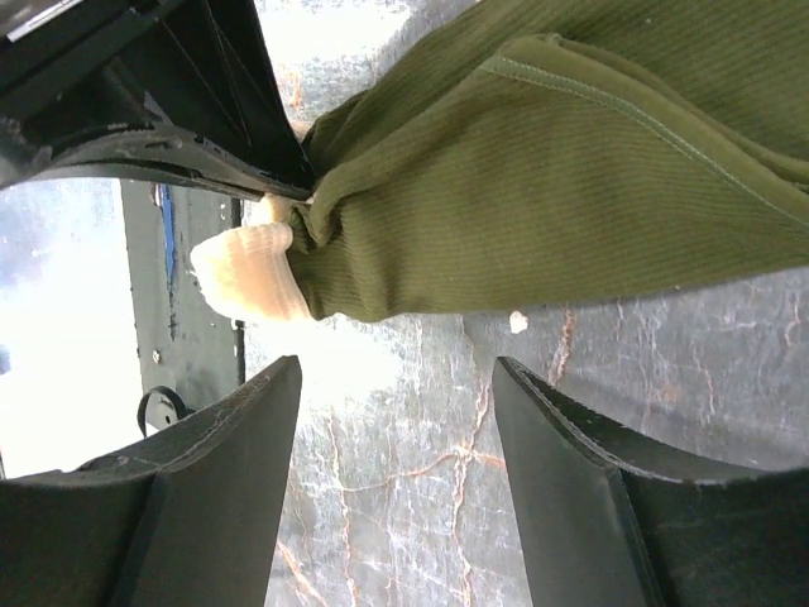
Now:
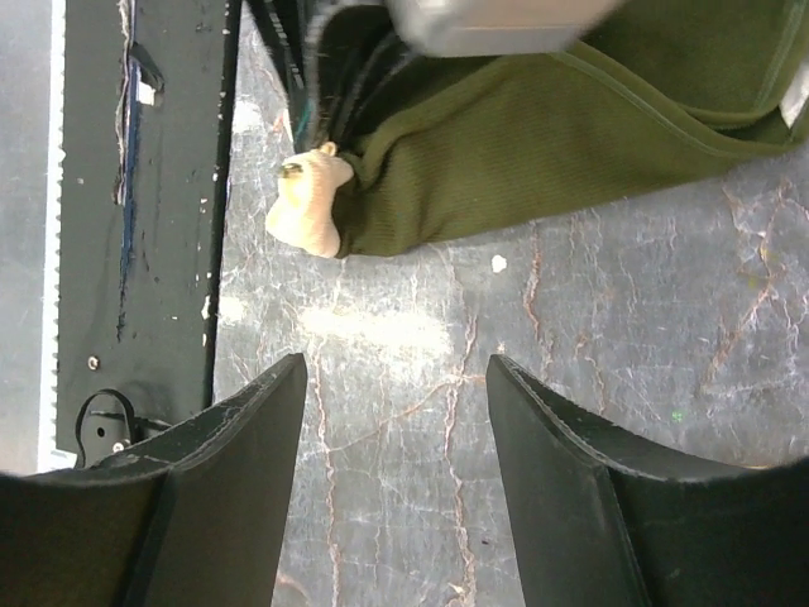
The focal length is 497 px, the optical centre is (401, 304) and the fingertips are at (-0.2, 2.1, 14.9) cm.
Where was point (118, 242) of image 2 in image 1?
[161, 243]
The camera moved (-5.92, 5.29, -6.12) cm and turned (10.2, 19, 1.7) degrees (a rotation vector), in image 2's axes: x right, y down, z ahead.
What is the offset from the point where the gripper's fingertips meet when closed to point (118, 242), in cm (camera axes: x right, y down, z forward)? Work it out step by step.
Same point in image 1: (161, 243)
Lens distortion: small
With the camera's turn undone = (161, 243) rotated by (-10.2, -19, -1.7) degrees = (-91, 340)
Parallax in x = -91 - 118 = -209 px
Pixels from centre = -91 - 401 = -492 px
Depth = (focal length * move right - pixels from centre * move ahead) / parallax = (497 * (-5.92) - (-492) * (-6.12)) / (-209) = (-2942.24 - 3011.04) / (-209) = -5953.28 / (-209) = 28.5 cm
Right of the camera ~ -16.5 cm
Down from the camera ~ -3.6 cm
From the fingertips = (right, down, depth) - fingertips = (-16.5, -3.6, 28.5) - (-0.2, 2.1, 14.9) = (-16.3, -5.7, 13.6) cm
Would the fingertips close on that exact spot? no
